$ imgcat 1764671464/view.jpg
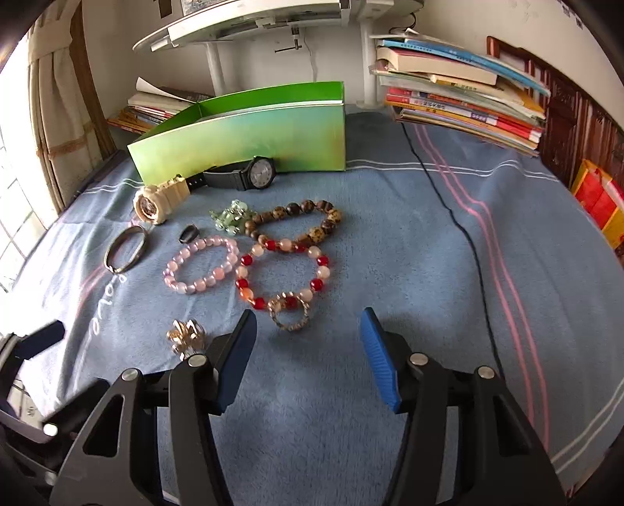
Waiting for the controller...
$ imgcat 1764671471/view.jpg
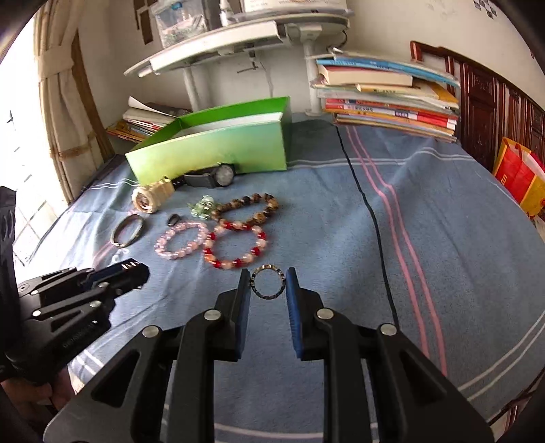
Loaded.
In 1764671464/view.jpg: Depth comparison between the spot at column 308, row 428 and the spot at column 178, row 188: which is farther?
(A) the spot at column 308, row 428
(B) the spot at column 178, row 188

B

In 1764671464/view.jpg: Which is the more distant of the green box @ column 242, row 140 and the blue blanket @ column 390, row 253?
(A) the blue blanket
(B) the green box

B

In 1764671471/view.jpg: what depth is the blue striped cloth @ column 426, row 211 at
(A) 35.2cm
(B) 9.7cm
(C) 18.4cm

C

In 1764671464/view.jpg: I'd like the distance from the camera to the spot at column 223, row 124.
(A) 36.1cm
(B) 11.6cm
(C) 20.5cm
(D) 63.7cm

C

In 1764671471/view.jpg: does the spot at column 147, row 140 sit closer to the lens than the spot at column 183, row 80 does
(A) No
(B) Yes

B

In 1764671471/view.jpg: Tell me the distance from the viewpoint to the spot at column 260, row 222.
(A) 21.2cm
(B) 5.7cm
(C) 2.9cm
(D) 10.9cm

A

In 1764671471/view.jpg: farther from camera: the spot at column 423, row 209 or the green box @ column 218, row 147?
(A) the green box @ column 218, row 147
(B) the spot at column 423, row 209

A

